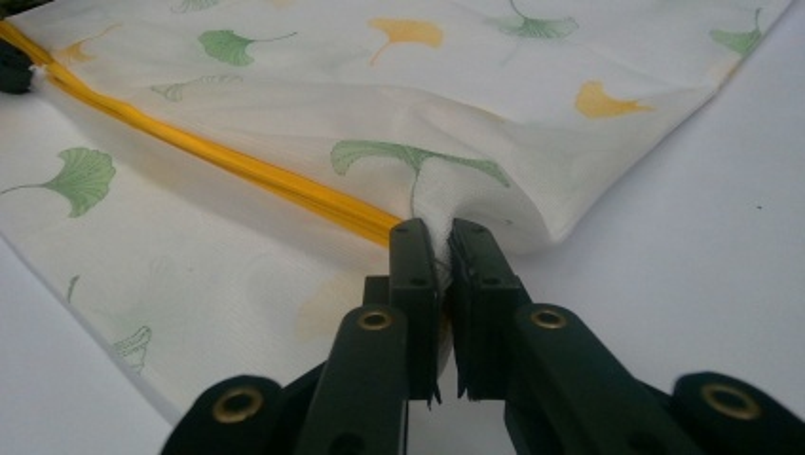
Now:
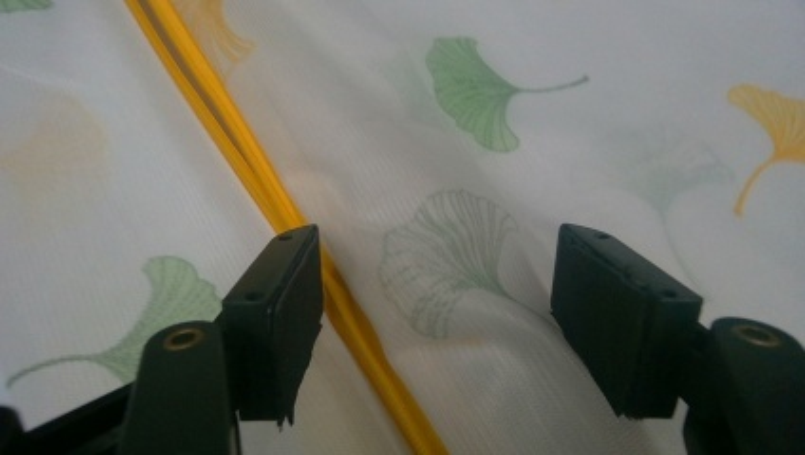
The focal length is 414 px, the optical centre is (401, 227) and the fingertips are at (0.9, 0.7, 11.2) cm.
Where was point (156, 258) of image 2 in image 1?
[68, 154]
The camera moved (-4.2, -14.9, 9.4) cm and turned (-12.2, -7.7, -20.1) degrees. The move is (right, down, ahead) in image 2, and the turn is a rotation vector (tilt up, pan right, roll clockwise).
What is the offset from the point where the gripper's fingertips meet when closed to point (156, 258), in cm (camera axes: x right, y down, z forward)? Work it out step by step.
In image 1: (68, 154)
Lens distortion: small
Without the rotation = (68, 154) rotated by (12.2, 7.7, 20.1) degrees = (185, -33)
Disparity in y = -33 - 258 = -291 px
Pixels from centre = -33 - 227 = -260 px
Depth = (focal length * move down - pixels from centre * move ahead) / disparity = (414 * (-14.9) - (-260) * 9.4) / (-291) = (-6168.6 - (-2444)) / (-291) = -3724.6 / (-291) = 12.8 cm
Right of the camera = (x - centre x) * depth / focal length = (156 - 401) * 12.8 / 414 = -7.6 cm
Down from the camera = (y - centre y) * depth / focal length = (258 - 227) * 12.8 / 414 = 1.0 cm
Offset = (right, down, depth) - fingertips = (-7.6, 1.0, 12.8) - (0.9, 0.7, 11.2) = (-8.5, 0.3, 1.6) cm
Between the fingers? no
